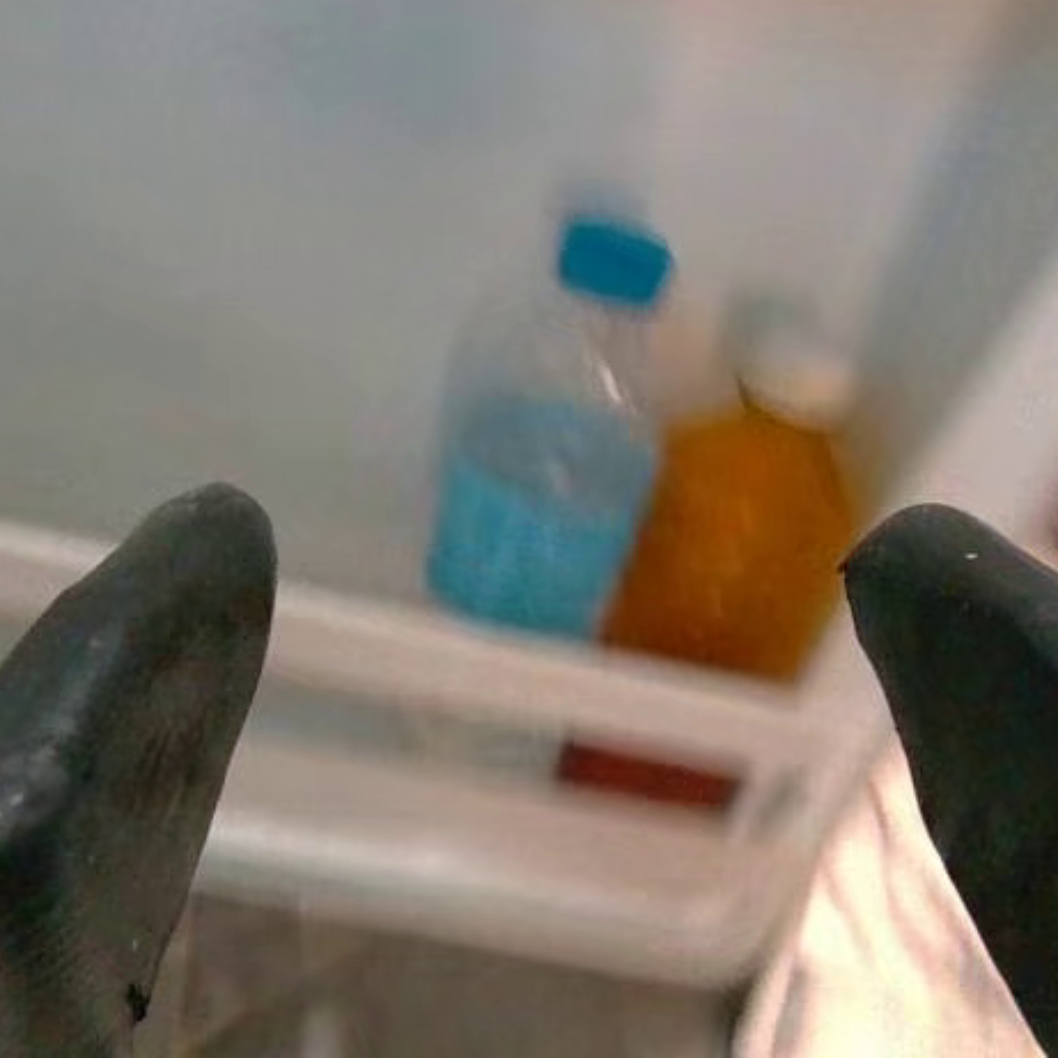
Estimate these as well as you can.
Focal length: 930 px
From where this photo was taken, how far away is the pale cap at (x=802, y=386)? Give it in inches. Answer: 10.3 inches
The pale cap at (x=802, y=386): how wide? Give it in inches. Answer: 1.1 inches
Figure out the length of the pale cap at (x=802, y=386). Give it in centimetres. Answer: 4.5 centimetres
